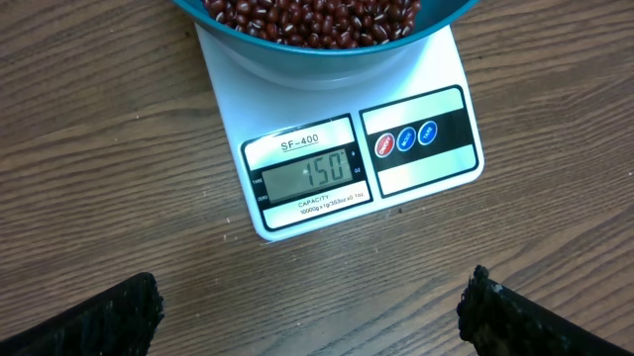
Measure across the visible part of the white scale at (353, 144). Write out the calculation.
Physical size ≈ 15.1 cm
Edges: (228, 137), (462, 70)
Size in pixels = √((462 - 228)² + (137 - 70)²) = 243 px
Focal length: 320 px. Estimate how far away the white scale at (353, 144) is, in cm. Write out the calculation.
Distance = focal length · physical size / size in pixels = 320 · 15.1 / 243 = 19.9 cm
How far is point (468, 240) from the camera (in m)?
0.219
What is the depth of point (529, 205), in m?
0.225
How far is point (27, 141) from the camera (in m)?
0.198
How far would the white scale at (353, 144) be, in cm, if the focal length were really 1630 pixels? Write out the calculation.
Distance = focal length · physical size / size in pixels = 1630 · 15.1 / 243 = 101.3 cm
